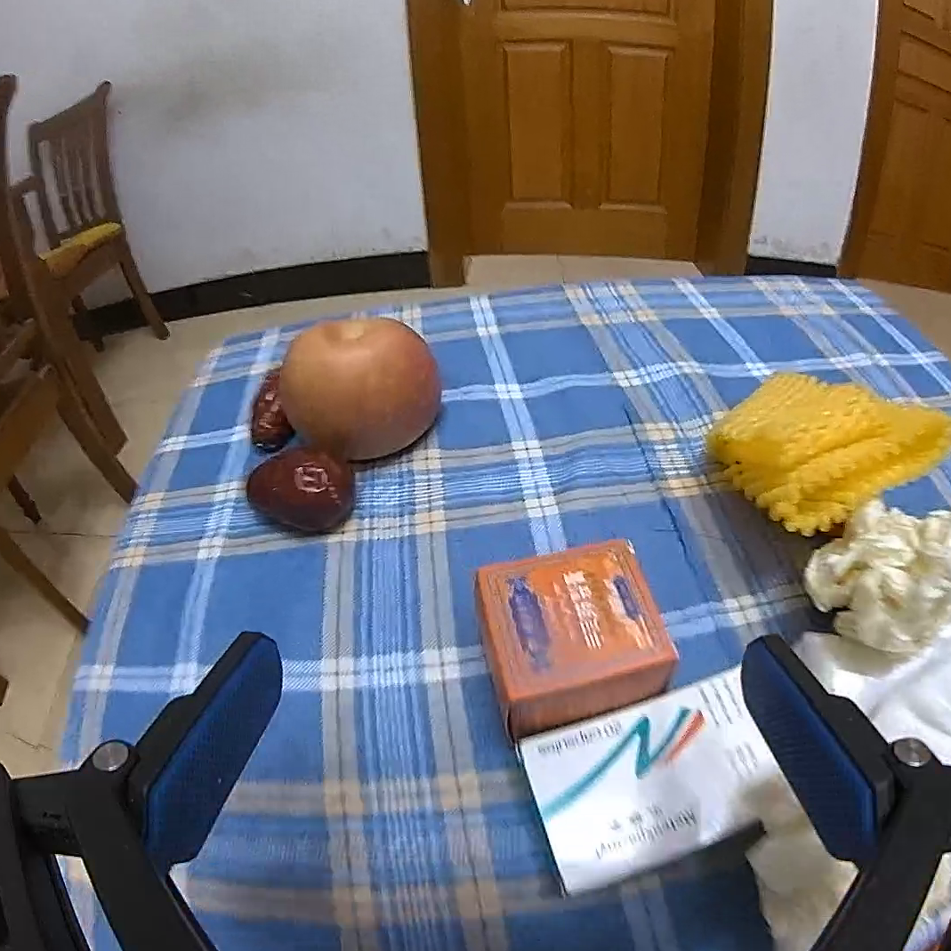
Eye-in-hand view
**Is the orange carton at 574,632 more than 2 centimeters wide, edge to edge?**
yes

